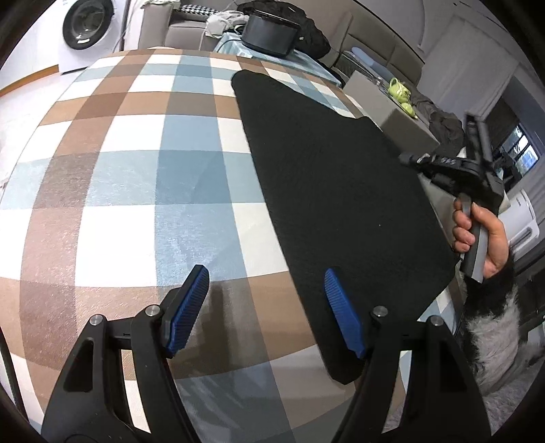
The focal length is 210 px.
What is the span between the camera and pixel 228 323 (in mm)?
144

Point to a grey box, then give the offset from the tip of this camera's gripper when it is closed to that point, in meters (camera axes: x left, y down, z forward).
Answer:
[391,102], offset (-0.569, -0.546, 0.596)

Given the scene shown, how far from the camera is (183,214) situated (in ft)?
0.587

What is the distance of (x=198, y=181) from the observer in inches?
7.99

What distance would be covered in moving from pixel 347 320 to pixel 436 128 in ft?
7.752

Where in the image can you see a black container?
(268,30)

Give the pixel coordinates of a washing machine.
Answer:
(85, 24)

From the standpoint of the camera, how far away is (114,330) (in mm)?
62

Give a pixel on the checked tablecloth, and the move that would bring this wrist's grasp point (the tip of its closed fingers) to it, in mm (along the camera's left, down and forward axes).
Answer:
(136, 170), offset (132, -80, 52)

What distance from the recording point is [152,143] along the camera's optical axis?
0.206 metres

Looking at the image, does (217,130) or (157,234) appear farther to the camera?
(217,130)

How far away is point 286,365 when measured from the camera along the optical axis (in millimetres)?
138

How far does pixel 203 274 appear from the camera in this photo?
11.6cm

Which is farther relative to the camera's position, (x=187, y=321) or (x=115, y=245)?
(x=115, y=245)

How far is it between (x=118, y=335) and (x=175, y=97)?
32.1cm

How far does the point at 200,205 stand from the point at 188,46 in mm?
1645

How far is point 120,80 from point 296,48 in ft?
5.565

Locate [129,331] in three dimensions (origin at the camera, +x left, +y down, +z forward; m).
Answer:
(0.057, 0.048, 0.064)

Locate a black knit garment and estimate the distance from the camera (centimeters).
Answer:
(334, 177), 27.6 centimeters

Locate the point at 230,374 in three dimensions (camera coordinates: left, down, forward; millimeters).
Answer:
(26, 118, 121)

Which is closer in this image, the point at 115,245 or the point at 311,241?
the point at 115,245

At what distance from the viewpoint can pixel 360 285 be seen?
0.651 ft
